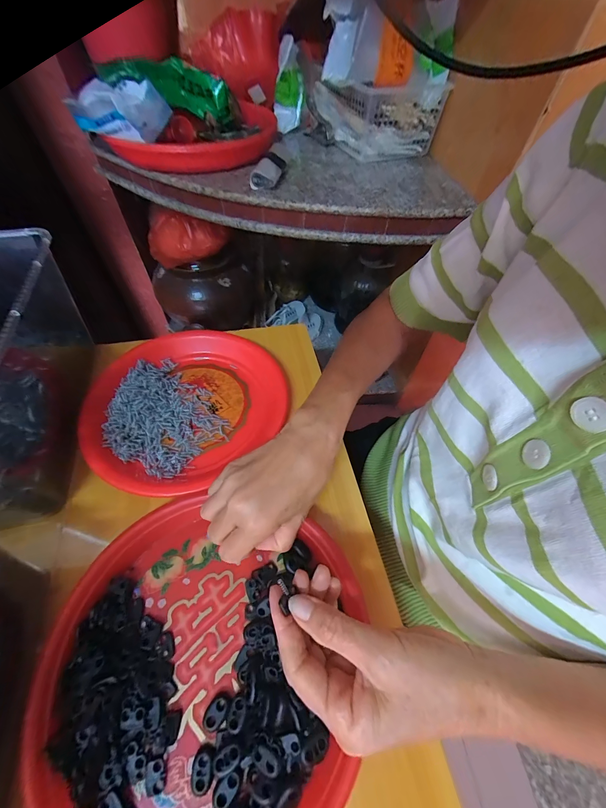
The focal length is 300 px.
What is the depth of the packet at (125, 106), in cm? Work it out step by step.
Edge pixels: (68, 109), (173, 112)
Real span ≈ 17.2 cm
Span in the image = sqrt((173 - 68)^2 + (112 - 109)^2) = 105 px
Depth = focal length * real span / span in the image = 300 * 17.2 / 105 = 49.1 cm
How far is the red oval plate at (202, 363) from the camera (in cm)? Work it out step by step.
Edge pixels: (80, 413), (289, 413)
Real span ≈ 25.8 cm
Span in the image = 289 - 80 = 209 px
Depth = focal length * real span / span in the image = 300 * 25.8 / 209 = 37.0 cm
